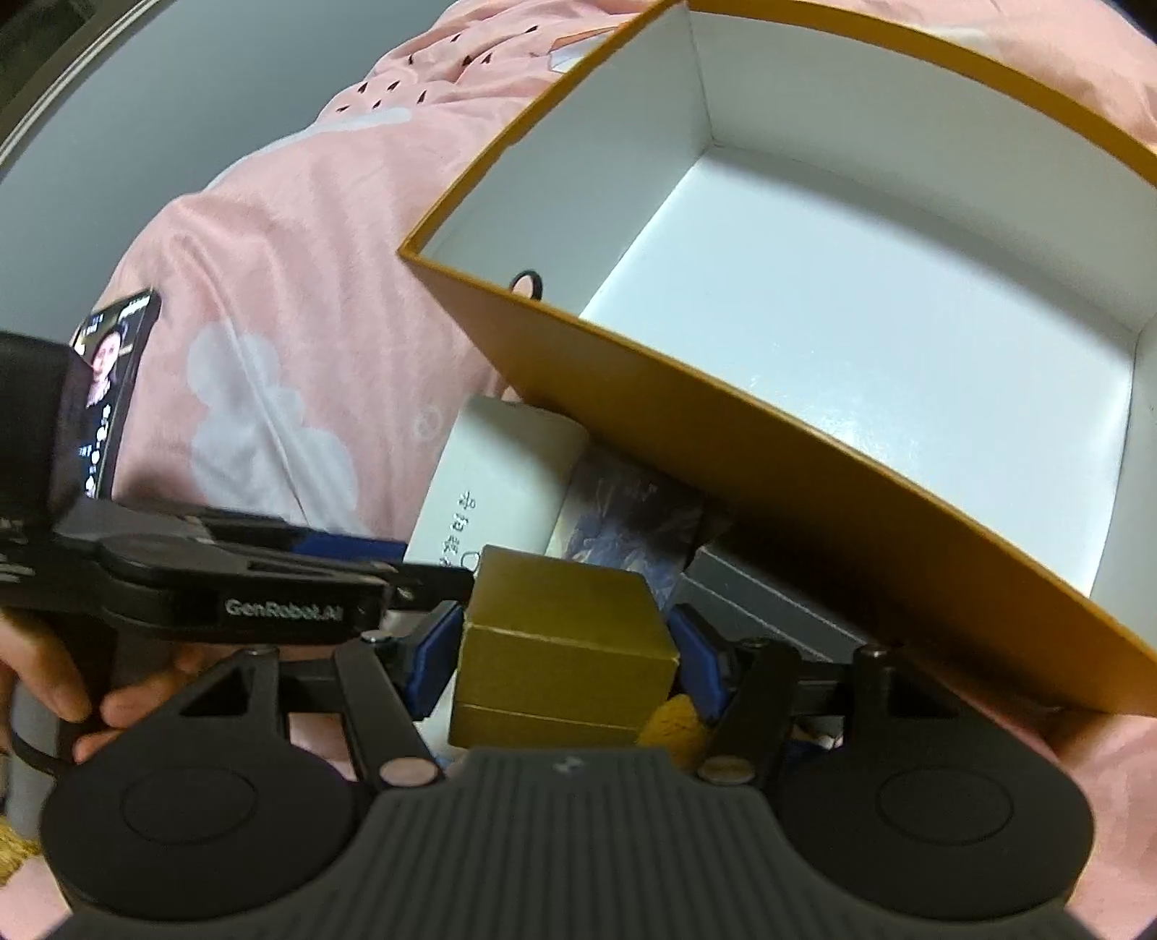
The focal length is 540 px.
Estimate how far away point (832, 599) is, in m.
0.162
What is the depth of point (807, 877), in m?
0.036
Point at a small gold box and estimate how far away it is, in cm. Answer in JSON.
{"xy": [572, 644], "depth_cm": 11.4}
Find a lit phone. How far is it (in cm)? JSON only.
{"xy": [109, 384], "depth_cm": 20.5}
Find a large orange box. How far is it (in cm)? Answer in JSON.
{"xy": [760, 449], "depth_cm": 13.1}
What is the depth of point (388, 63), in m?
0.430
